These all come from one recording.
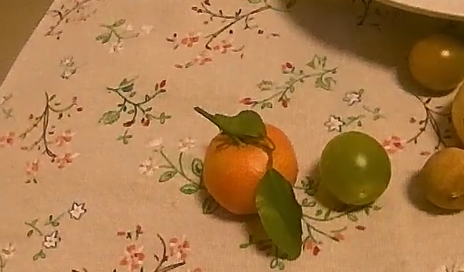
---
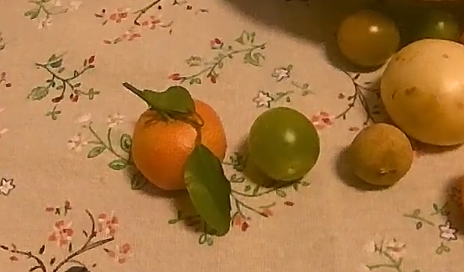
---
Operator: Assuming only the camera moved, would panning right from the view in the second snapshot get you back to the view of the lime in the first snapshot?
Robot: No
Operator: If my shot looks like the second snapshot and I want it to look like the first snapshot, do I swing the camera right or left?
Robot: Left
